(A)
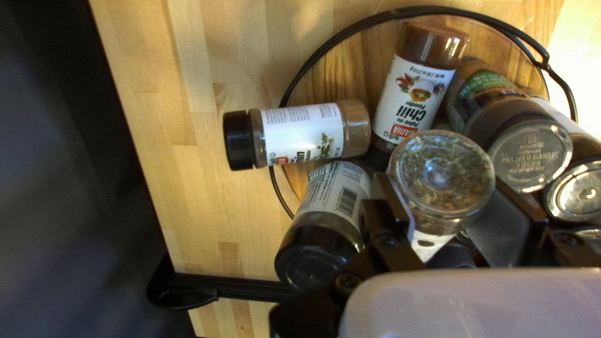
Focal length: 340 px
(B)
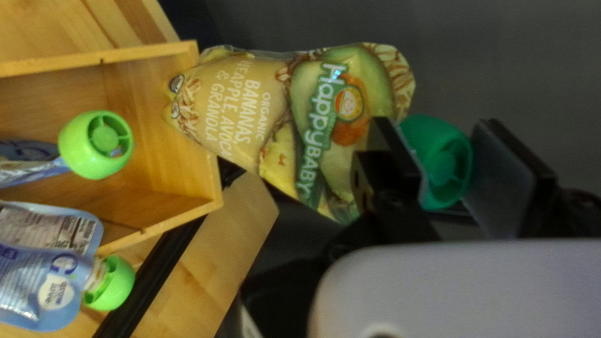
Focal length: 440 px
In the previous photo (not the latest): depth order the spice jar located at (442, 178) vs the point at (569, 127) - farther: point at (569, 127)
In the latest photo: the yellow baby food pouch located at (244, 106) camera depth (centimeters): 20.5
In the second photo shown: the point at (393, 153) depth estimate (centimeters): 13.1
